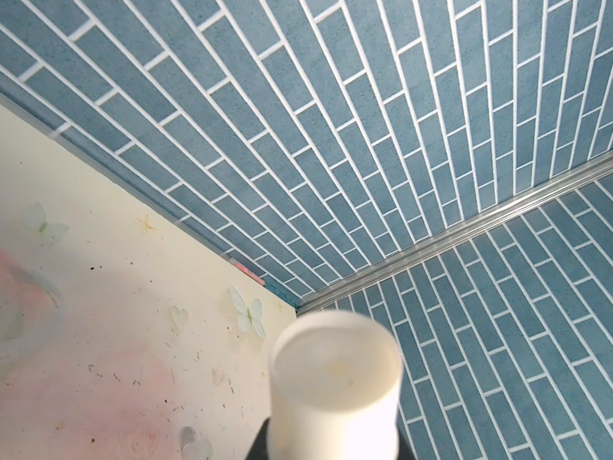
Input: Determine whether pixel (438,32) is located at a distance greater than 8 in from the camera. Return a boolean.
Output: true
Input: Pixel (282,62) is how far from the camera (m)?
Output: 0.461
